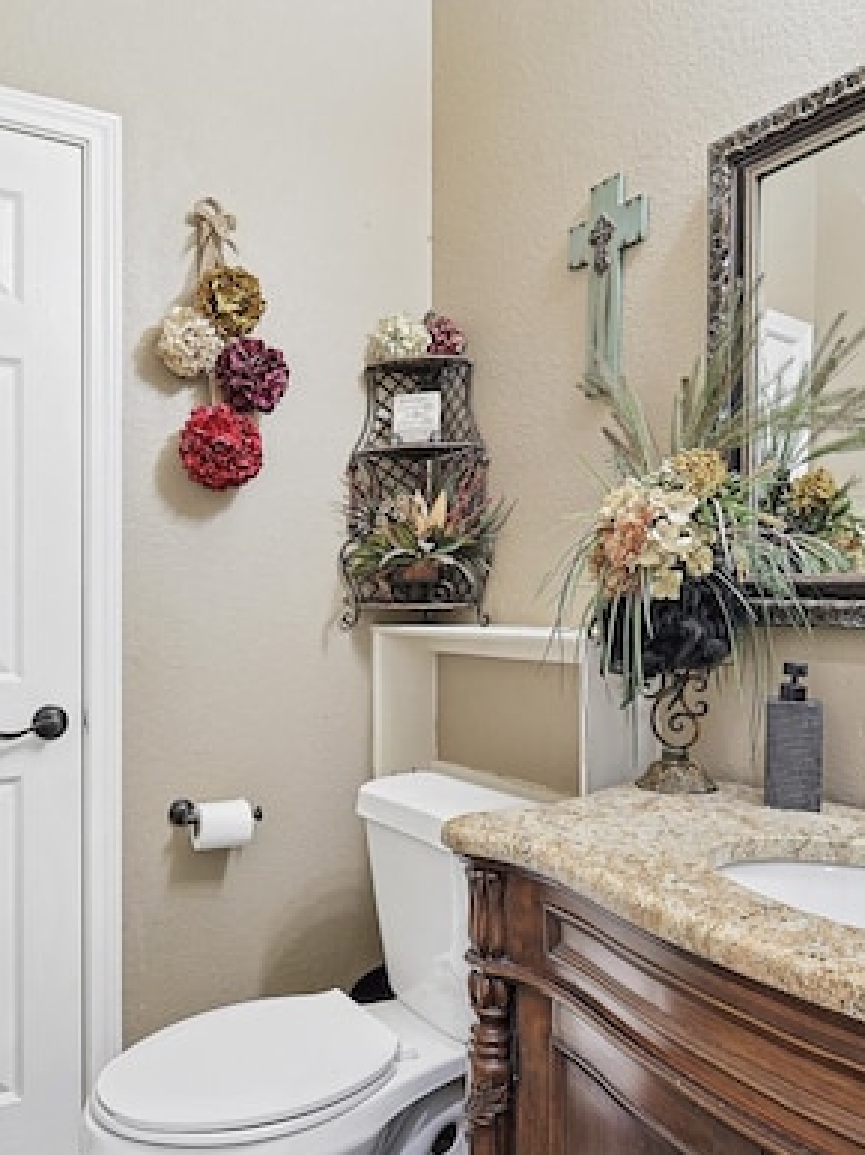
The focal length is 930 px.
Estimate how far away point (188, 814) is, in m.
1.936
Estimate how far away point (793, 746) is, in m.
1.273
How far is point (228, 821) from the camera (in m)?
1.921
